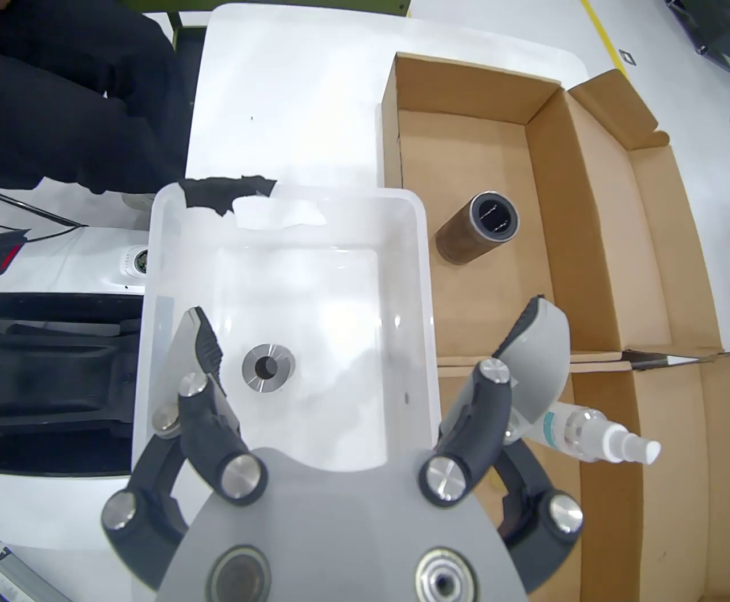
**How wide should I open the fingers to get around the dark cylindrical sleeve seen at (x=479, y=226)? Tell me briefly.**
Looks like 51 mm.

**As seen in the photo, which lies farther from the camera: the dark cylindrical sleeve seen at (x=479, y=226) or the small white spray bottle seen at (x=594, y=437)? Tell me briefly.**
The dark cylindrical sleeve is farther.

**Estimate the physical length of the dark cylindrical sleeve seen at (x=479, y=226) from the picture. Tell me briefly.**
Roughly 84 mm.

